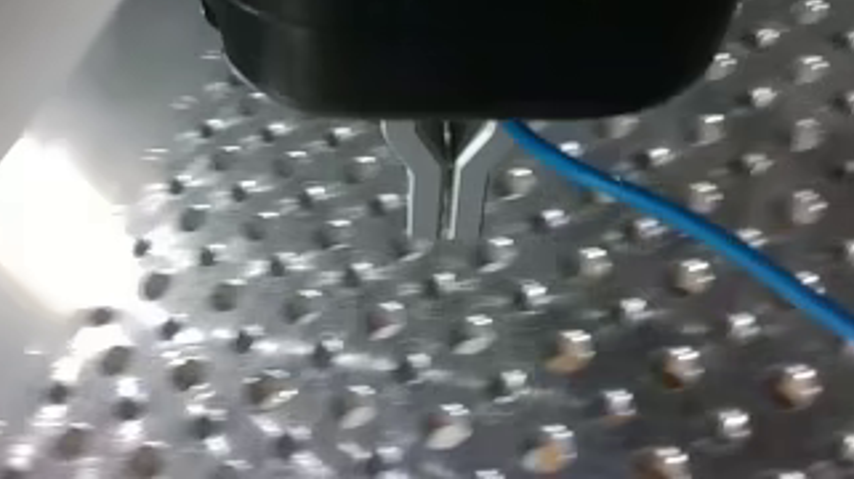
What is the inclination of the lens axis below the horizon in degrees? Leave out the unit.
54
